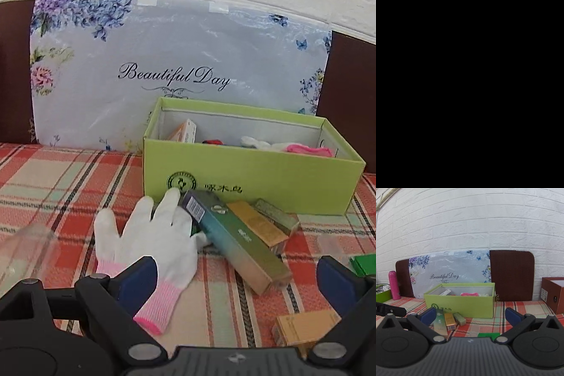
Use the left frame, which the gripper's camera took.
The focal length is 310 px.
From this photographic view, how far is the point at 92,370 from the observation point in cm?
5.4

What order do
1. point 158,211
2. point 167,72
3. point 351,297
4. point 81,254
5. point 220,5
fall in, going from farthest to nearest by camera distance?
point 167,72 → point 220,5 → point 158,211 → point 81,254 → point 351,297

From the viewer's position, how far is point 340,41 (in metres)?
0.423

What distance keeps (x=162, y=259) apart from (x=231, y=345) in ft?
0.334

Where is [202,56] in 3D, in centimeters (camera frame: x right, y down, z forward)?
(1.7, -19.8, 44.5)

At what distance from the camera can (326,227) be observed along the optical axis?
1.250 ft

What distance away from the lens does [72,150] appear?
503mm

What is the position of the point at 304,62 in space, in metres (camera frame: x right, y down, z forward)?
(0.180, -0.201, 0.444)

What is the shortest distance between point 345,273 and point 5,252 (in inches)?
12.58

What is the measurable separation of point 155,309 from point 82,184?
8.74 inches

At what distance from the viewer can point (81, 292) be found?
0.294 feet

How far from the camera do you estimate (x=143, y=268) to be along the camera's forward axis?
0.126 meters

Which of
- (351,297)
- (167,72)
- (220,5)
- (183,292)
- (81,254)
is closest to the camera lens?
(351,297)

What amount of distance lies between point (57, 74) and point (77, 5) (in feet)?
0.374

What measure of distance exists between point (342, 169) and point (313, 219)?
0.078 meters

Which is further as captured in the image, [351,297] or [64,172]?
[64,172]

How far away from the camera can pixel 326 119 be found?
475 millimetres

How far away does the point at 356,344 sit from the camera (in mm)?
57

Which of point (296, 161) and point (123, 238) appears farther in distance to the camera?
point (296, 161)

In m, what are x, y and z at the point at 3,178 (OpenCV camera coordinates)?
(-0.276, -0.013, 0.406)

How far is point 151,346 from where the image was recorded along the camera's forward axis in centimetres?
6.5

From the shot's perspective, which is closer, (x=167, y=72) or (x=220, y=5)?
(x=220, y=5)

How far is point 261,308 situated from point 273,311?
0.040 ft
